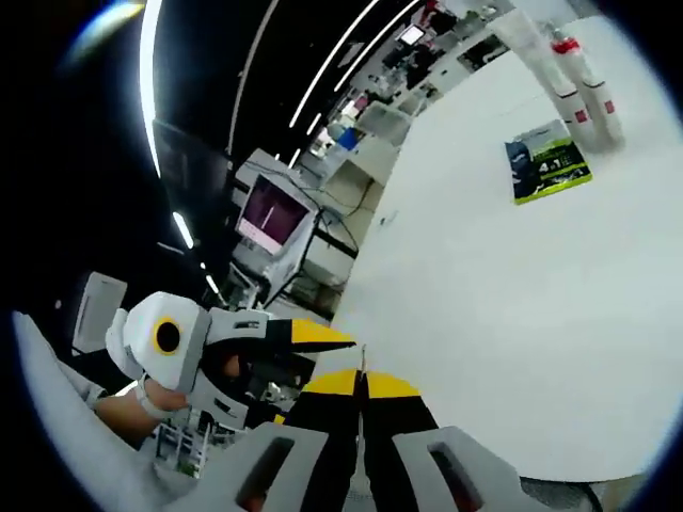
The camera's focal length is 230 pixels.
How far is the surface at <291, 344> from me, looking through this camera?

~15.4 cm

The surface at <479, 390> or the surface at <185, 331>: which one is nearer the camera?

the surface at <185, 331>

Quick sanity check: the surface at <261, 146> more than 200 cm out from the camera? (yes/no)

yes

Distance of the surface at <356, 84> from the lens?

~427.2 cm

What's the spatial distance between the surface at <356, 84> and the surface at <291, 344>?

~619.0 cm

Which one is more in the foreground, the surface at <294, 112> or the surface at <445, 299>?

the surface at <445, 299>

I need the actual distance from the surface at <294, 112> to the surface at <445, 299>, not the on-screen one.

~575.4 cm

